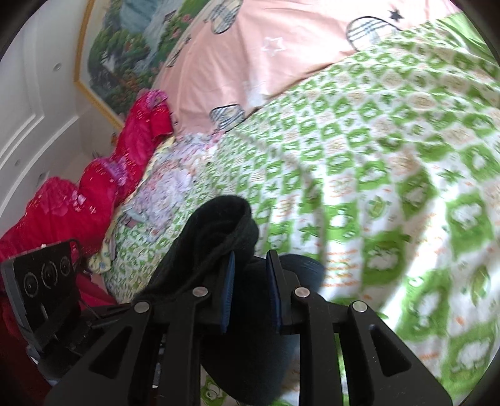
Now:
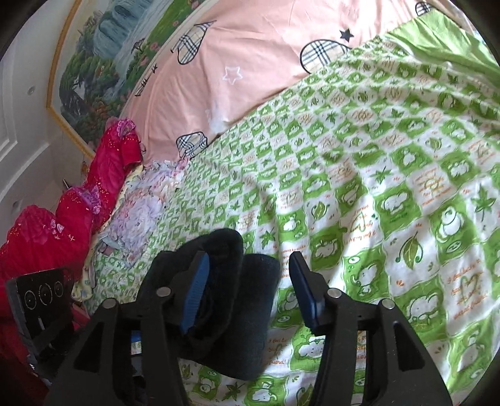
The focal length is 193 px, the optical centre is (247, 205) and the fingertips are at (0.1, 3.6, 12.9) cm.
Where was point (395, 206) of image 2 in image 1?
[467, 219]
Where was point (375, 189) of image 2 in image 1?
[445, 192]
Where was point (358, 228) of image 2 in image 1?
[426, 240]
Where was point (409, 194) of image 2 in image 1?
[481, 206]
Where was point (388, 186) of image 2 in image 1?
[460, 191]
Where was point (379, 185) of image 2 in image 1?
[450, 188]
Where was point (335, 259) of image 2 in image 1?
[392, 275]
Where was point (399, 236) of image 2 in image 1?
[470, 261]
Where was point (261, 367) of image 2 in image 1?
[278, 390]
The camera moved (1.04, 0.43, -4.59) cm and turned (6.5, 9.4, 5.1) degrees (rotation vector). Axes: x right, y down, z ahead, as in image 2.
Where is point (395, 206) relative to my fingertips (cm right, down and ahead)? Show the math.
Same point in image 1: (467, 219)
Lens distortion: too large to triangulate
Depth by eye ≈ 13.1 cm
Right of the camera ≈ 12.8 cm
Down from the camera ≈ 0.1 cm
Offset = (right, down, depth) − fingertips = (12.8, 0.1, 13.1) − (0.1, 3.6, 12.9) = (12.7, -3.5, 0.2) cm
Between the fingers? no
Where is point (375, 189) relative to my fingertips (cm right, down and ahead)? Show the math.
Same point in image 1: (445, 192)
Lens distortion: too large to triangulate
Depth by eye ≈ 15.5 cm
Right of the camera ≈ 12.3 cm
Down from the camera ≈ -1.6 cm
Offset = (right, down, depth) − fingertips = (12.3, -1.6, 15.5) − (0.1, 3.6, 12.9) = (12.2, -5.2, 2.6) cm
Between the fingers? no
